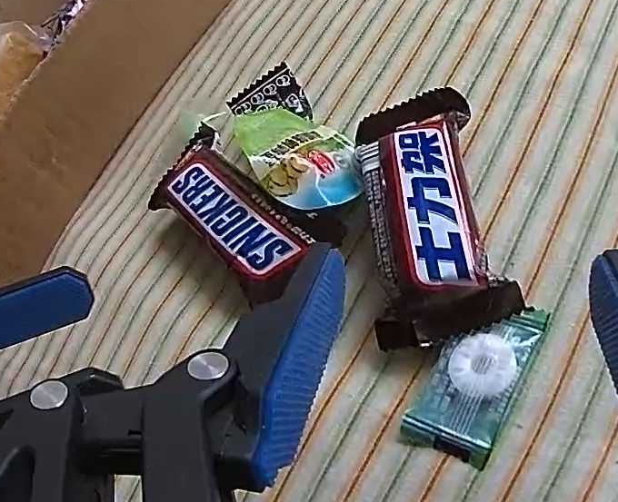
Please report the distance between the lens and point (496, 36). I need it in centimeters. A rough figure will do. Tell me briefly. Seen from the camera, point (496, 36) lies at a depth of 19 centimeters.
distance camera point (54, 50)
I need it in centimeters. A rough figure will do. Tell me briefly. Along the camera's viewing axis, point (54, 50) is 20 centimeters out.
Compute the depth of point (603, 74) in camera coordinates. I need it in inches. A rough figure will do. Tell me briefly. Looking through the camera, point (603, 74) is about 6 inches away.
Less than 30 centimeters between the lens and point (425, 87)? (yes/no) yes
